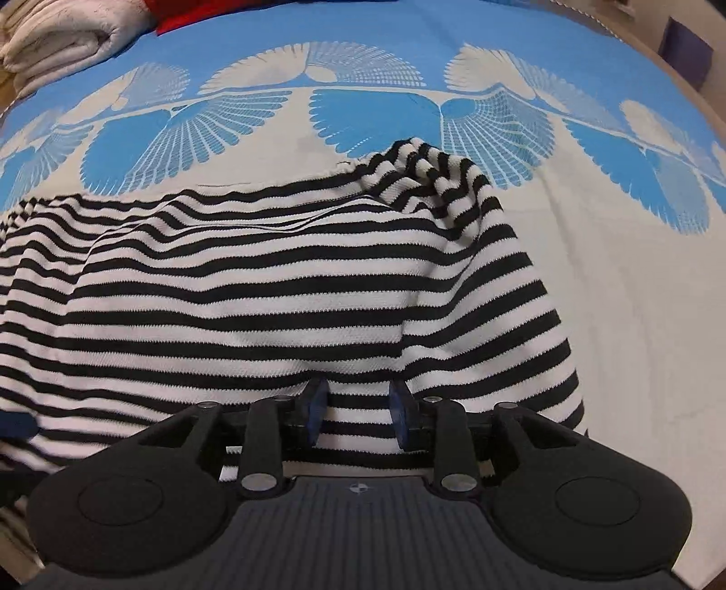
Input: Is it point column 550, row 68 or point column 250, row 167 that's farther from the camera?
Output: point column 550, row 68
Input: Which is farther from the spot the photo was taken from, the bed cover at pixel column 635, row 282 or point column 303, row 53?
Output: point column 303, row 53
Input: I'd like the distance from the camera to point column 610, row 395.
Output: about 19.3 cm
